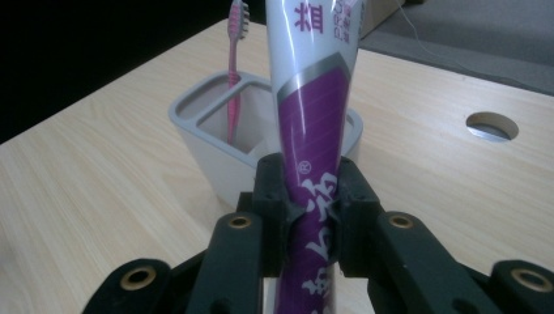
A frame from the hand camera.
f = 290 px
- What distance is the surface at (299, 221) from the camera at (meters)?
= 0.083
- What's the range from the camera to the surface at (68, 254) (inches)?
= 11.3
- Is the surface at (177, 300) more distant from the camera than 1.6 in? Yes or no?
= Yes
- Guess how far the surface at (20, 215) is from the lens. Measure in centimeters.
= 33.3
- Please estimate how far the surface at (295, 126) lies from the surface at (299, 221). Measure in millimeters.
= 28
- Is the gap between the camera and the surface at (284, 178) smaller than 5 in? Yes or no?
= Yes
